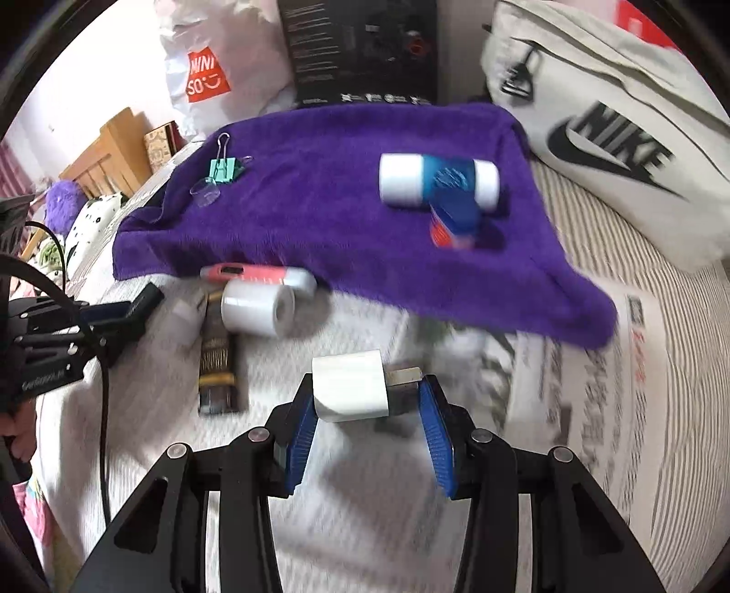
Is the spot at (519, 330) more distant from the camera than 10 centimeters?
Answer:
Yes
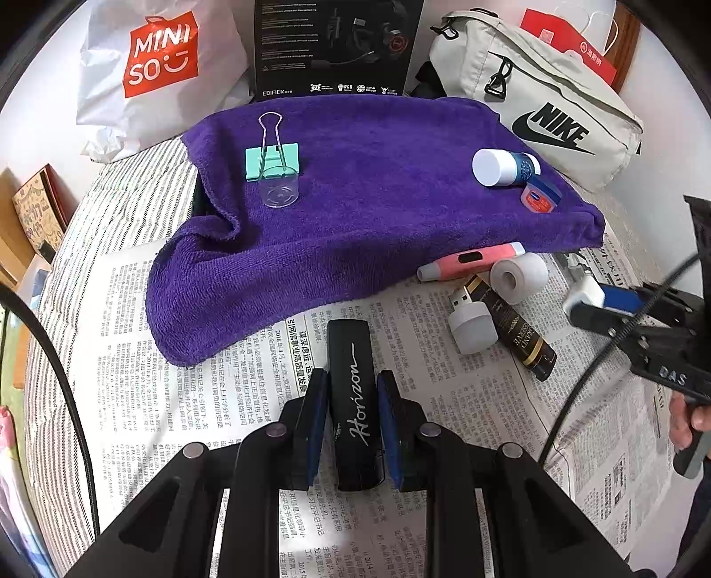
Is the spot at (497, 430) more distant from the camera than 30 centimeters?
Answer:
No
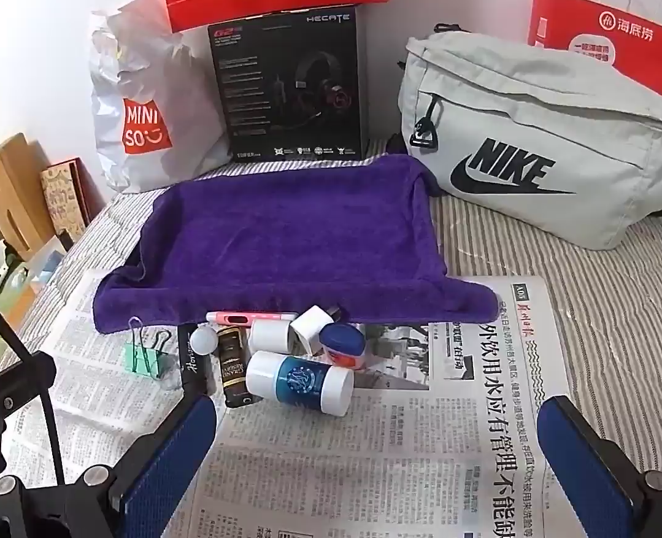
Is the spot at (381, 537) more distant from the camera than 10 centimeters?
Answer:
Yes
